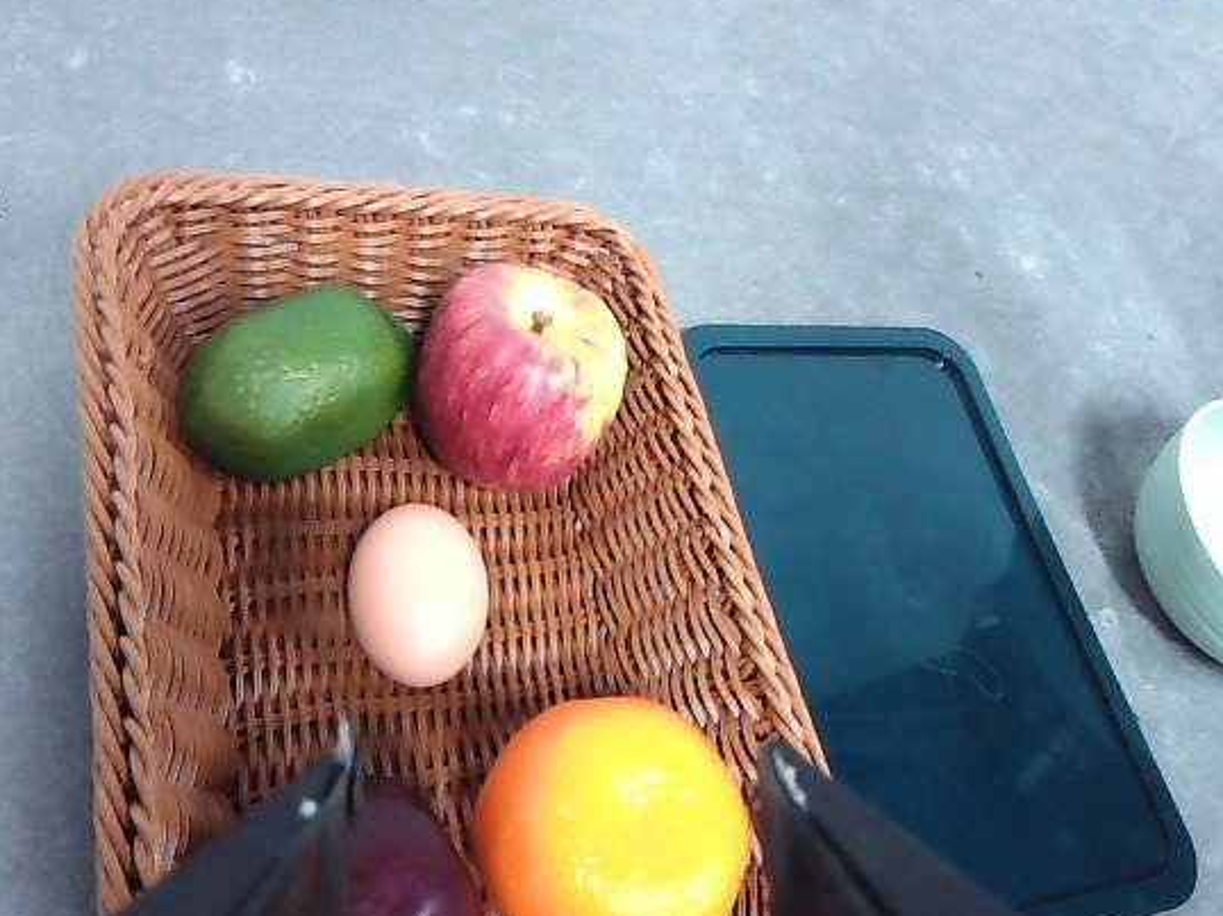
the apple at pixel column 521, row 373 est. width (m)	0.069
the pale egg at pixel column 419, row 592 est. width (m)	0.044
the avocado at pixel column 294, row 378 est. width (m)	0.054
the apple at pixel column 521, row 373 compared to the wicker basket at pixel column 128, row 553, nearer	wicker basket
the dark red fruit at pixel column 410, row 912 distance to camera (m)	0.250
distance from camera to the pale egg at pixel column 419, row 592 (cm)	31.4
